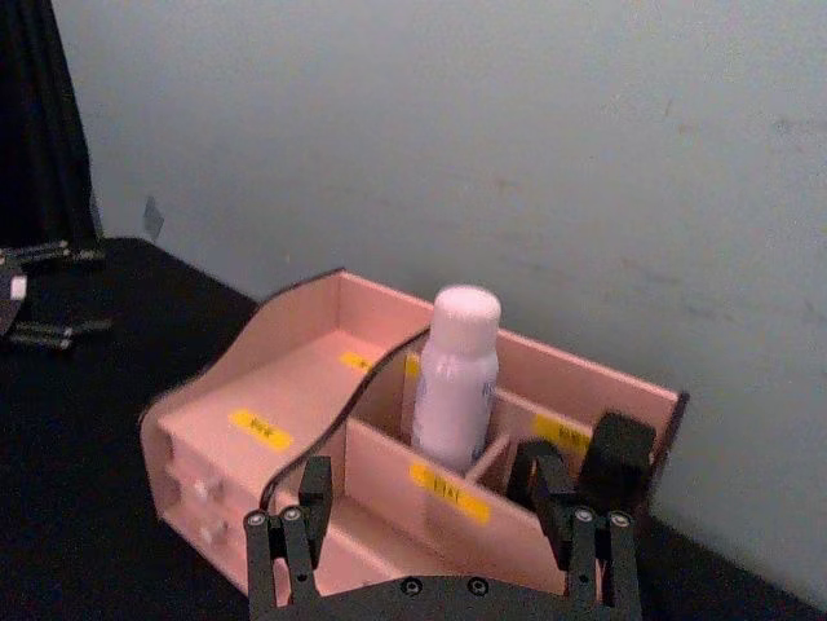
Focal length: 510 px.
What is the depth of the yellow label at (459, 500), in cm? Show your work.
Actual size ≈ 5.0 cm
Edge pixels: (410, 468), (488, 518)
Size in pixels = √((488 - 410)² + (518 - 468)²) = 93 px
Distance from the camera = focal length · actual size / size in pixels = 510 · 5.0 / 93 = 27.4 cm
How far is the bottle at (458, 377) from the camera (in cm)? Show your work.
Actual size ≈ 4.1 cm
Edge pixels: (422, 371), (496, 384)
Size in pixels = √((496 - 422)² + (384 - 371)²) = 75 px
Distance from the camera = focal length · actual size / size in pixels = 510 · 4.1 / 75 = 27.9 cm
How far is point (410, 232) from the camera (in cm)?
48.2
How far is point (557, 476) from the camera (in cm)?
15.1
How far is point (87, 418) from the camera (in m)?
0.448
